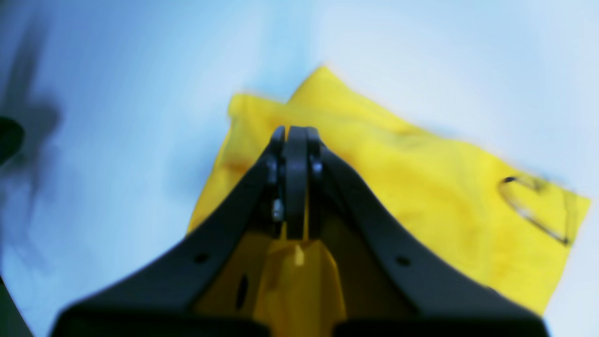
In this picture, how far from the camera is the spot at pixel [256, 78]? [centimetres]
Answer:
The camera is 22.7 cm from the spot at pixel [256, 78].
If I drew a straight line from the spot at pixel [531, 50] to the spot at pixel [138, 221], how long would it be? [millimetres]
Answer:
337 mm
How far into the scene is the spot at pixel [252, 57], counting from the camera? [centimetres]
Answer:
Maybe 23.2 cm.
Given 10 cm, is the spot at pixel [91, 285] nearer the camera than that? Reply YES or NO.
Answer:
NO
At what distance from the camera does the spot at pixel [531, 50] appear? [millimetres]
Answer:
That's 190 mm.
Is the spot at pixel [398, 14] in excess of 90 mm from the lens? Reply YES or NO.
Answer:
YES
